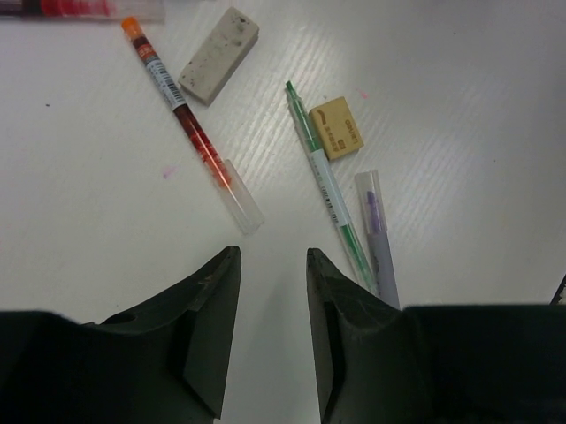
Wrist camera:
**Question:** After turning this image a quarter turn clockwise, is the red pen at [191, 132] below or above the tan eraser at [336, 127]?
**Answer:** Above

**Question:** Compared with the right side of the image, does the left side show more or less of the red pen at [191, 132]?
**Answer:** More

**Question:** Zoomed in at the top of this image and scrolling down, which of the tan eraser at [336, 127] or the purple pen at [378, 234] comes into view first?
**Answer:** The tan eraser

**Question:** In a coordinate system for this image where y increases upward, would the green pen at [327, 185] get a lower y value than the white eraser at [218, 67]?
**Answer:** Yes

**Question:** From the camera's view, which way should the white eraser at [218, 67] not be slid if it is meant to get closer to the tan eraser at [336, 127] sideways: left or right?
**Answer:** Left

